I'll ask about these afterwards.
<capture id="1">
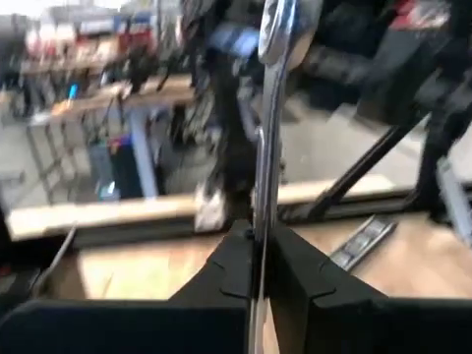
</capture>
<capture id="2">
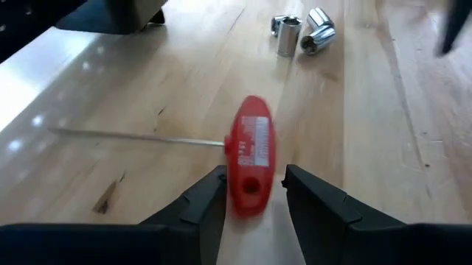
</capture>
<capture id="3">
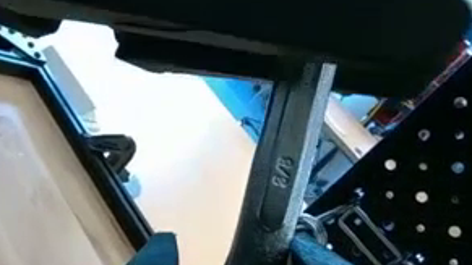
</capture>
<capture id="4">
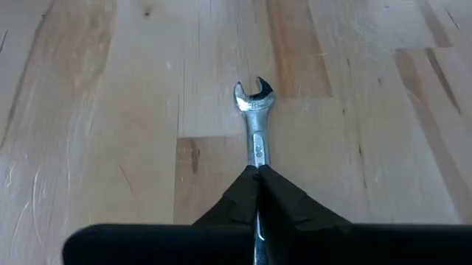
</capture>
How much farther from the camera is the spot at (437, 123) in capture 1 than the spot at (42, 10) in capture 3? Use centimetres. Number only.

13.2

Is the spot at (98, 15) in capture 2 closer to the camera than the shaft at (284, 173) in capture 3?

no

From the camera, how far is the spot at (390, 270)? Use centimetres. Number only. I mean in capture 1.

47.6

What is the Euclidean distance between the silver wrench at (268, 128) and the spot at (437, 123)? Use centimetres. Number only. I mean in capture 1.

18.0

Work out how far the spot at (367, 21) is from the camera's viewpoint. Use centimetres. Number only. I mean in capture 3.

8.1

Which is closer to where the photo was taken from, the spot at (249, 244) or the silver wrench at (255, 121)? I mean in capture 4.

spot at (249, 244)

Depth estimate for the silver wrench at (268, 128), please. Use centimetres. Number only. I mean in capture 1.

8.4

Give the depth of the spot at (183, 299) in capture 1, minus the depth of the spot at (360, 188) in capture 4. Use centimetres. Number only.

-5.9

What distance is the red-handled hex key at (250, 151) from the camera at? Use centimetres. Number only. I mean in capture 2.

11.7

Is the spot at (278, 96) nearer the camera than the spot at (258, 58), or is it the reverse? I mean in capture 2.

spot at (278, 96)

